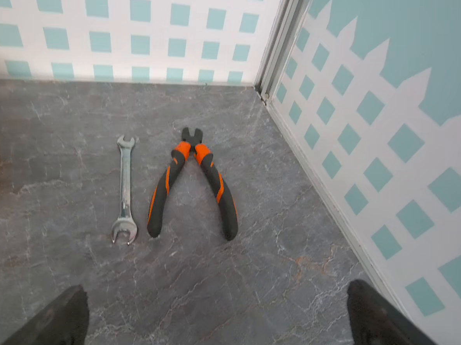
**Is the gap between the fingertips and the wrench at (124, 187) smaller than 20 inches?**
Yep.

